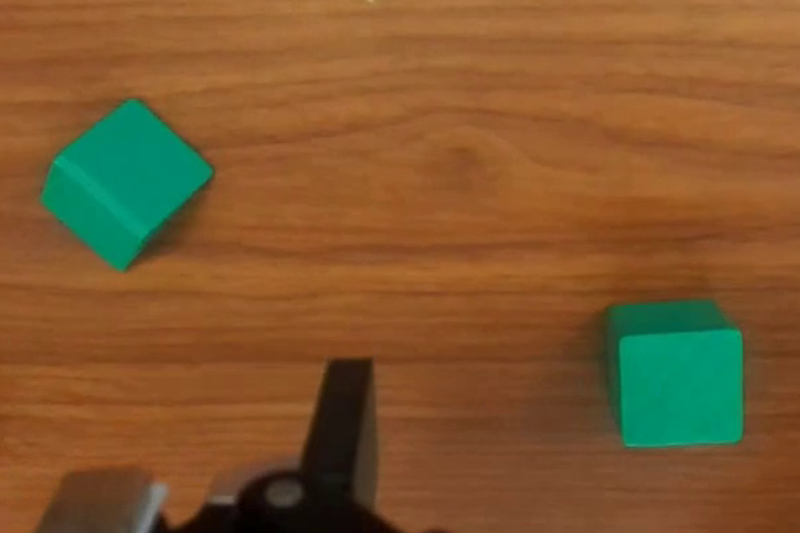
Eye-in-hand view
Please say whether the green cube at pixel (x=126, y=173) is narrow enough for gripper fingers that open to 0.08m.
Yes.
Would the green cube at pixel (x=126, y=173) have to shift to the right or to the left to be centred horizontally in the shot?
right
